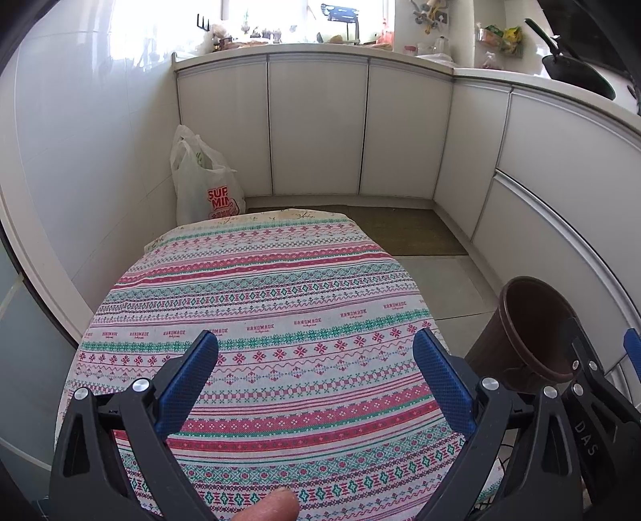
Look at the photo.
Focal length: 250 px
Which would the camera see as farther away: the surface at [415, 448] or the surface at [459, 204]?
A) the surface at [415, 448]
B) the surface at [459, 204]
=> B) the surface at [459, 204]
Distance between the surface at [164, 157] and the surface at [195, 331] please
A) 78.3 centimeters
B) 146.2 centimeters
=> A) 78.3 centimeters
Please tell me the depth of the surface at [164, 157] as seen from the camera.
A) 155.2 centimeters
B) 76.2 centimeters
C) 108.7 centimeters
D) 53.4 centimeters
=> B) 76.2 centimeters
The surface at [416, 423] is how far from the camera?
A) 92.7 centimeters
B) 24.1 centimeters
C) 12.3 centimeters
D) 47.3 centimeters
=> B) 24.1 centimeters
